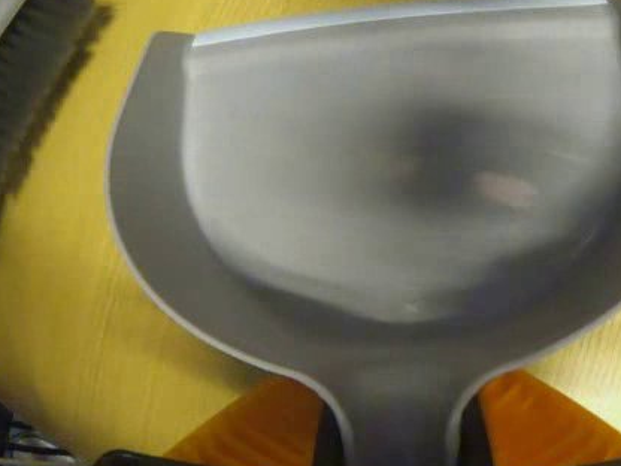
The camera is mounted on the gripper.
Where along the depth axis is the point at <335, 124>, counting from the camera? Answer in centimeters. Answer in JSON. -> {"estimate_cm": 17.7}
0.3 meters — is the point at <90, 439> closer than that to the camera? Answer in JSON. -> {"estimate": true}
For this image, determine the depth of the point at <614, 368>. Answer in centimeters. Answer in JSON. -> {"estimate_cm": 14.6}
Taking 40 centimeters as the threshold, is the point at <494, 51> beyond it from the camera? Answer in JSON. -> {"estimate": false}
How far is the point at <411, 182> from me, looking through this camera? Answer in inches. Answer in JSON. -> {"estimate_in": 6.7}
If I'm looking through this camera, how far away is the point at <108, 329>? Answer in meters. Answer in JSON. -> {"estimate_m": 0.216}
